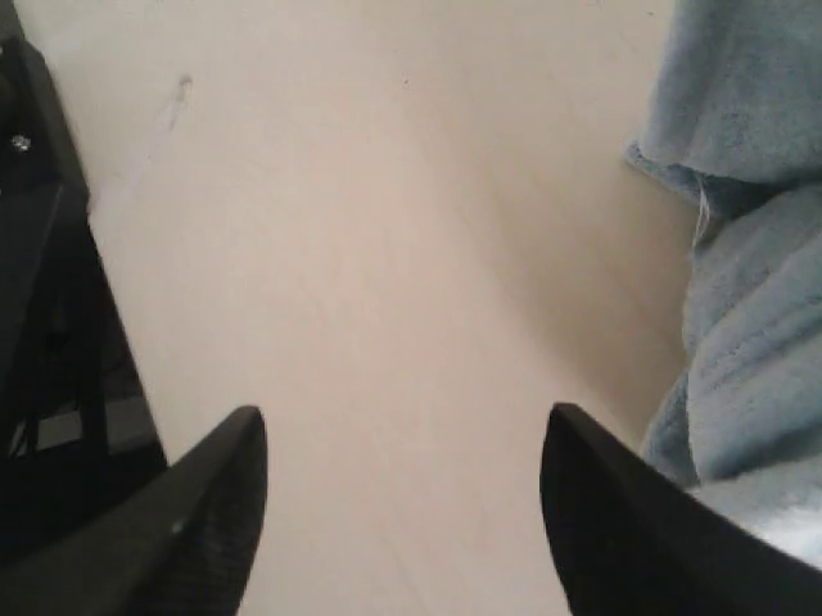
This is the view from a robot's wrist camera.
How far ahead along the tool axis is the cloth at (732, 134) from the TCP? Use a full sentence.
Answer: Measured along the approach axis, the fingertips are short of the cloth at (732, 134) by 0.148 meters.
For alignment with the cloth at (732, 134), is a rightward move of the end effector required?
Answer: yes
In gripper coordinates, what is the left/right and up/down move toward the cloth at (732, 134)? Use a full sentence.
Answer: Aligning the claw with the cloth at (732, 134) in the tool frame takes 0.127 meters right and 0.040 meters up.
